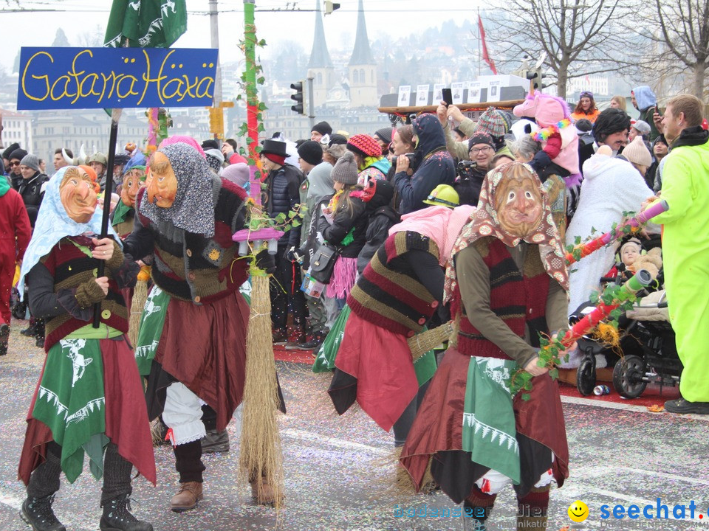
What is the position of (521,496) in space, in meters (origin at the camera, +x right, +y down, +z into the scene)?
(0.73, 1.01, 3.99)

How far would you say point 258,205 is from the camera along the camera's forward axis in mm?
5176

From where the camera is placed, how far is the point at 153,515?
5.14m

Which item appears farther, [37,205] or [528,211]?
[37,205]

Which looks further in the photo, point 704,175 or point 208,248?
point 704,175

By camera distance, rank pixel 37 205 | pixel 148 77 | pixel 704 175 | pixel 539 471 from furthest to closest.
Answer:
pixel 37 205 > pixel 704 175 > pixel 148 77 > pixel 539 471

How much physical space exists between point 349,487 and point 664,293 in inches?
126

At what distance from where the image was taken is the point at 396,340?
5.17 meters

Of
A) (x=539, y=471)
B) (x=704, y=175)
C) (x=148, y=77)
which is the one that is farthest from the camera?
(x=704, y=175)

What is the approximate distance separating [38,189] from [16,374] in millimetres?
4238

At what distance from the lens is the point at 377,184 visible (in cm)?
723

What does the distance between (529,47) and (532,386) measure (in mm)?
21352

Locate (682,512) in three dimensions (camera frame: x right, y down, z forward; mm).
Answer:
(1724, 1300, 4816)

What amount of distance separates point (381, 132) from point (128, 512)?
21.1 ft

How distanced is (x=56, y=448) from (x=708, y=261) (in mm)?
4616

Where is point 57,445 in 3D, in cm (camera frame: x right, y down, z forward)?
(-151, 92, 460)

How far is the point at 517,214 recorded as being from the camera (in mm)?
3976

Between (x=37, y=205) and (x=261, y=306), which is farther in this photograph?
(x=37, y=205)

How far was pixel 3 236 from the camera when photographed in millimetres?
10431

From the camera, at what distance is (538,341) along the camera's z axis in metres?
4.24

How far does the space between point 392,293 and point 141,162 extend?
3.12m

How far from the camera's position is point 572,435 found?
6254 mm

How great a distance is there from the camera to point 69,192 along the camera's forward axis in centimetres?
466
